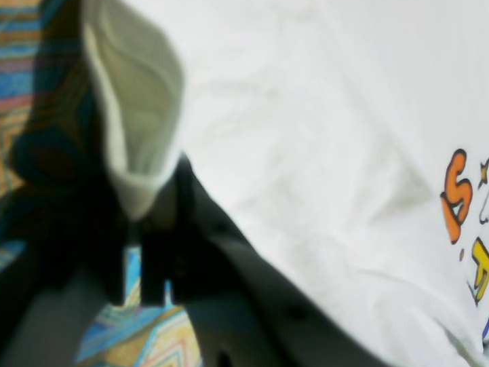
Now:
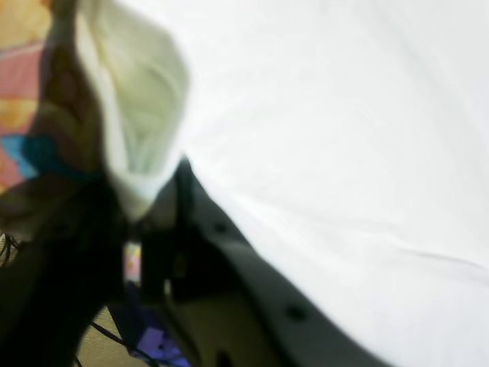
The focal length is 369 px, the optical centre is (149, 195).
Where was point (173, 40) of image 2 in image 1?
moved
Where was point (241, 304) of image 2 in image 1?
on the gripper
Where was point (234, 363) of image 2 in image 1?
on the gripper
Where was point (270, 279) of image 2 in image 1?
on the gripper
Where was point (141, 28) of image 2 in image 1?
moved
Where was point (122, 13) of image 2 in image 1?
moved
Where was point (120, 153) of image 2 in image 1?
moved
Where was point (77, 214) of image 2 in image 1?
on the gripper
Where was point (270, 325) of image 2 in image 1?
on the gripper
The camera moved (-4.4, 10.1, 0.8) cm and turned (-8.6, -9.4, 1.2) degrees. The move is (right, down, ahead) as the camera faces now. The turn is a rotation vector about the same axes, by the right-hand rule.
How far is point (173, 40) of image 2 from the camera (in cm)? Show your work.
Same point in image 1: it moved, so can't triangulate
Estimated depth: about 10.8 cm
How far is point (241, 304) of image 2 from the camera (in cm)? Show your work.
Same point in image 1: it moves with the camera, so can't triangulate
Estimated depth: about 6.8 cm
